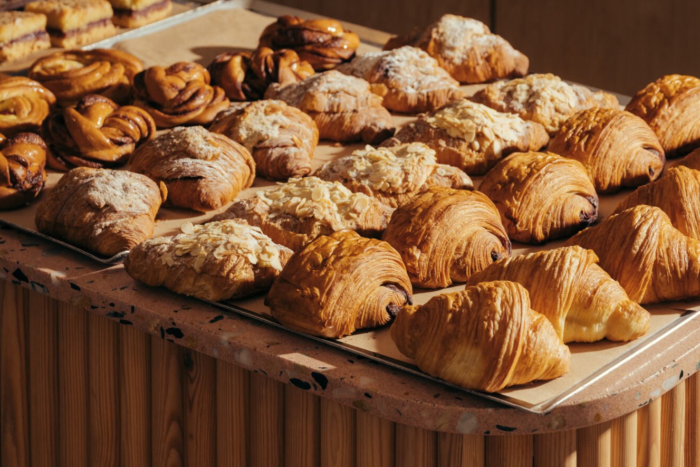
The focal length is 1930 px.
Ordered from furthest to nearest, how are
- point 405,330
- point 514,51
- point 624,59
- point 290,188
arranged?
point 624,59
point 514,51
point 290,188
point 405,330

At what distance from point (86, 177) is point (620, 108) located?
1627mm

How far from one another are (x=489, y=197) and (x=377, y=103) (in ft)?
3.34

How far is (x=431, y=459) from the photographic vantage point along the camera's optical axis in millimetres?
2960

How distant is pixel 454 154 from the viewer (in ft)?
13.8

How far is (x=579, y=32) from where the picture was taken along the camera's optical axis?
26.8ft

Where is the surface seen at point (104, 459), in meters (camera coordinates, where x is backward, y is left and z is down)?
(-3.62, 0.46, 0.43)

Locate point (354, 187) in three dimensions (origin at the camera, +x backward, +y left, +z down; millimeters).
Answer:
(-3896, -9, -93)

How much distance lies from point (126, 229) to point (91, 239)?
75 mm

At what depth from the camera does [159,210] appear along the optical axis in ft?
13.3

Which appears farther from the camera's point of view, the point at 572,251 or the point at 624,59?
the point at 624,59

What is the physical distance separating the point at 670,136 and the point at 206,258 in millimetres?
1386

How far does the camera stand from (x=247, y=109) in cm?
448

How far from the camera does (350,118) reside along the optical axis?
4584mm

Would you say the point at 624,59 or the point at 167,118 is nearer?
the point at 167,118

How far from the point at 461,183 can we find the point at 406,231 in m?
0.59

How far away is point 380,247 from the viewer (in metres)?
3.20

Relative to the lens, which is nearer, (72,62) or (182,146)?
(182,146)

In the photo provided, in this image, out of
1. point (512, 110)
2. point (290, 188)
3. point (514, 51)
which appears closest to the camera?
point (290, 188)

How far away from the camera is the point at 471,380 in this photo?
2.81 m

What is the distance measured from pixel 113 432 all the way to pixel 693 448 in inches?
42.4

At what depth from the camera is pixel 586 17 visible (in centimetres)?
811

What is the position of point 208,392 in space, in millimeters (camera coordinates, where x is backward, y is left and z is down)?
(-3331, 245, 275)
